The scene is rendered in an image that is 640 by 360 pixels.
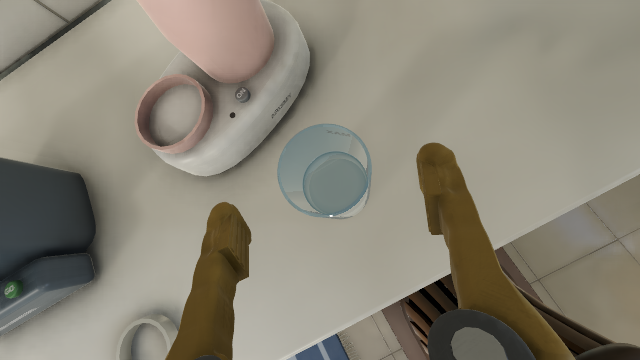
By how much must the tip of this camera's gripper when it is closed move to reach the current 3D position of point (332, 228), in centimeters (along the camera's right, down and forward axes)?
(0.9, 3.9, 9.3)

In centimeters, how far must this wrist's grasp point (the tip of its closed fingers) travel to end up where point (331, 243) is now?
10.5

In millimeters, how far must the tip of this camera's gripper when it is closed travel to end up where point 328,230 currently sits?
102

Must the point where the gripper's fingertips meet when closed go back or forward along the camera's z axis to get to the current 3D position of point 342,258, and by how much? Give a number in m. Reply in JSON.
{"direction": "forward", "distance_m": 0.087}

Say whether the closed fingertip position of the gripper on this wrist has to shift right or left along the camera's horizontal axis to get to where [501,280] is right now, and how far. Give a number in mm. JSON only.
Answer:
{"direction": "right", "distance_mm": 41}

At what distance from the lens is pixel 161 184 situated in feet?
0.91

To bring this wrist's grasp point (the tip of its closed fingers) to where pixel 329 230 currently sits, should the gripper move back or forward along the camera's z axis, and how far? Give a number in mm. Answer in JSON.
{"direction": "forward", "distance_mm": 94}

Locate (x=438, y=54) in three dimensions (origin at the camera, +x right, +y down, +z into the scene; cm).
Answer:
(12.0, -12.7, 23.9)

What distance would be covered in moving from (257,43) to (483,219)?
24.4cm

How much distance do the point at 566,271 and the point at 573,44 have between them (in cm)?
102.1

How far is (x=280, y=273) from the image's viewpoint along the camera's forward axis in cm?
23.1

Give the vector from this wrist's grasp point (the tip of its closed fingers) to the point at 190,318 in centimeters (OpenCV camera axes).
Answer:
(-4.6, 3.7, -5.8)

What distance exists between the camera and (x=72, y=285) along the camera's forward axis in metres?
0.25

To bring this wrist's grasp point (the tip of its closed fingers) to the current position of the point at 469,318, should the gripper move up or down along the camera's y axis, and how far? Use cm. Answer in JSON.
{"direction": "down", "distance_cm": 2.1}

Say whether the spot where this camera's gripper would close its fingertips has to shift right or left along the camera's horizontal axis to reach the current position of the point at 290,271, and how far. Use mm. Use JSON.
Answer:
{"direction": "left", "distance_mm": 32}

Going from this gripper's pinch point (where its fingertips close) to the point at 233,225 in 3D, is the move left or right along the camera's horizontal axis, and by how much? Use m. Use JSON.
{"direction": "left", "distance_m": 0.048}

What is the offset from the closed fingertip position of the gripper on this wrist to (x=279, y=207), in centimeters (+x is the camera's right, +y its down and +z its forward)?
(-4.5, 2.0, 10.8)

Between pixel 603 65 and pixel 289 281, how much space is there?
0.34 meters

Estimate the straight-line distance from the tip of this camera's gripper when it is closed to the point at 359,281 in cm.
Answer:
12.1

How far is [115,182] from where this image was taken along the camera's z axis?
0.950ft
